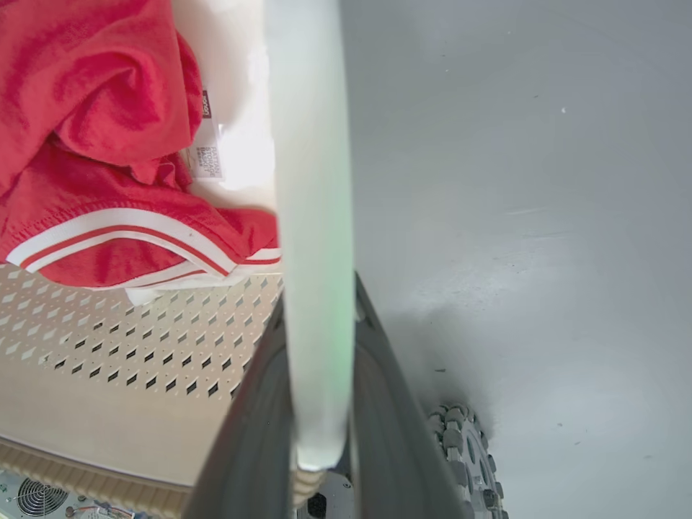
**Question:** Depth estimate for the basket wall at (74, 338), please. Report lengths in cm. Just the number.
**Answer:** 22.2

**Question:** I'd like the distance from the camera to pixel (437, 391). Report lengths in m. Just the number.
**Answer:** 0.469

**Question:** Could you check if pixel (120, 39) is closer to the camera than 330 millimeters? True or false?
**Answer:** true

